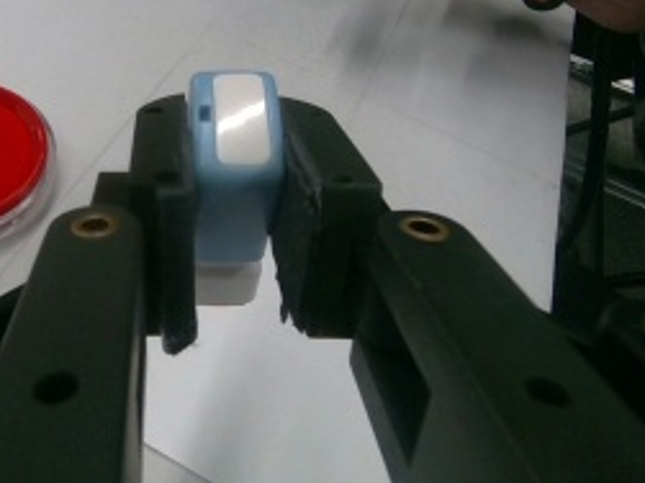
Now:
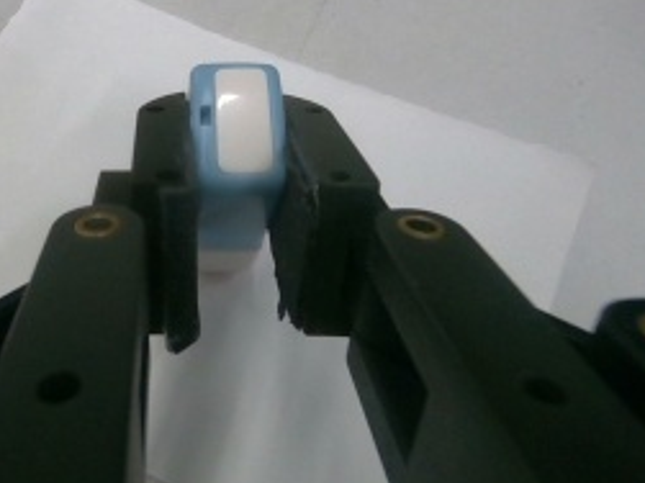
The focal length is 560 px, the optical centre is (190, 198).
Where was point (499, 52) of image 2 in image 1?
hidden
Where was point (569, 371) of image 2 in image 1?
on the gripper
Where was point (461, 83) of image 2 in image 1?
hidden
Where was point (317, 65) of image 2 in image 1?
hidden
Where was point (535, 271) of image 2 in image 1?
hidden
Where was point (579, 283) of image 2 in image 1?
hidden
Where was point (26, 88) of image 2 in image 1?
hidden
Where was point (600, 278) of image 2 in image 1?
hidden
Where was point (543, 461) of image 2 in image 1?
on the gripper
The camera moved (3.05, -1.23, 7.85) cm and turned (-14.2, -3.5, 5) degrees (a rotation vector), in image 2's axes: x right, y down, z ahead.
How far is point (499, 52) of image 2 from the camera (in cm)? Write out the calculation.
Same point in image 1: hidden, so can't triangulate
Depth ≈ 15.6 cm
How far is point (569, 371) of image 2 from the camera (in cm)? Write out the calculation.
Same point in image 1: it moves with the camera, so can't triangulate
Depth ≈ 5.5 cm
